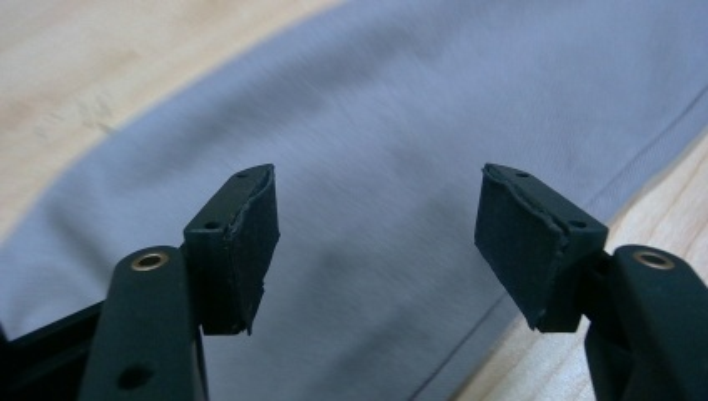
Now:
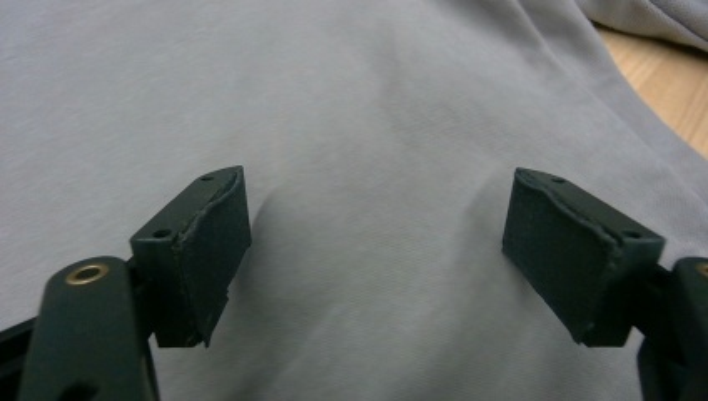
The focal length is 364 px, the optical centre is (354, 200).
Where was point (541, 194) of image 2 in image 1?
on the gripper
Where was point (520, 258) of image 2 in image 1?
on the gripper
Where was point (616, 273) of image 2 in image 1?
on the gripper
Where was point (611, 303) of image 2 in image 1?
on the gripper
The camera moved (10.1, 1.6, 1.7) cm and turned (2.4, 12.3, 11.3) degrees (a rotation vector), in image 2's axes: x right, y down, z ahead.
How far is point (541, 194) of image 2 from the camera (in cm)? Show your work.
In image 1: it moves with the camera, so can't triangulate
Estimated depth ≈ 9.4 cm
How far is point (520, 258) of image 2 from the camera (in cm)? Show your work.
In image 1: it moves with the camera, so can't triangulate
Estimated depth ≈ 11.0 cm
